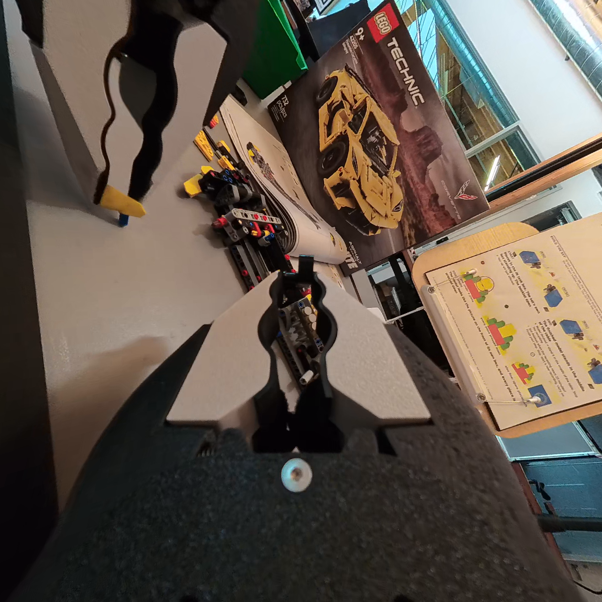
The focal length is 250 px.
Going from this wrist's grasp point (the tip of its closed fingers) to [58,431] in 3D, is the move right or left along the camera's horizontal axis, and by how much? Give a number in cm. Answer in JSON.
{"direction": "left", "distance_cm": 9.6}

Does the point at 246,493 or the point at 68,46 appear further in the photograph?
the point at 68,46

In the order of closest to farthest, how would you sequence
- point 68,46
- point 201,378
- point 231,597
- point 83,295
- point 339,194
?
point 231,597 < point 201,378 < point 68,46 < point 83,295 < point 339,194

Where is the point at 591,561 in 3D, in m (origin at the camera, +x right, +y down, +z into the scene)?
(3.186, 2.856, 2.767)

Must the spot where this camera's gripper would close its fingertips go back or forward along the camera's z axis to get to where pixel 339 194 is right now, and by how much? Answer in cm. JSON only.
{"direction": "forward", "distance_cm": 33.9}

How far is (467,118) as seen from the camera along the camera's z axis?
4037 millimetres

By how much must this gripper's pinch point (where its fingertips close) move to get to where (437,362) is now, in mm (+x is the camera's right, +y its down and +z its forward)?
(954, 447, 1607)

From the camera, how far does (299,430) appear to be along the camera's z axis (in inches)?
7.71

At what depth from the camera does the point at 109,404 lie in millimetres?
118

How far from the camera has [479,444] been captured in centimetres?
5.8

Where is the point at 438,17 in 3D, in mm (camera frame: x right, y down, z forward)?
(2031, -4198, 3739)

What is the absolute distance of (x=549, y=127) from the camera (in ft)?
9.66

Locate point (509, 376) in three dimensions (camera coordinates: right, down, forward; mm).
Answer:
(347, 126, 421)

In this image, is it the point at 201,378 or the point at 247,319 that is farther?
the point at 247,319

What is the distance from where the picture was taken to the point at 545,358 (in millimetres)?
419

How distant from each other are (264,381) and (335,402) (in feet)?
0.07

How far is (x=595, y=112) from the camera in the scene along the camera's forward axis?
2.74 meters

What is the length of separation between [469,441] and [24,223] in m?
0.17

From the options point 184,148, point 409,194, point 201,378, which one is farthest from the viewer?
point 409,194

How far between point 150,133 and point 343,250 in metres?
0.35

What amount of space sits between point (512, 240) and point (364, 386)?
1.822 ft

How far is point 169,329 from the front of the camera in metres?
0.16

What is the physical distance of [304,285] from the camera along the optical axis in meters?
0.14

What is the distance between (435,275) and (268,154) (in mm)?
364

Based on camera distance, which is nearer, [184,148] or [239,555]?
[239,555]

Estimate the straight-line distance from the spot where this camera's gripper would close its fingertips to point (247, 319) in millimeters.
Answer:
63

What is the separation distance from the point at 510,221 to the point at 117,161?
415.2cm
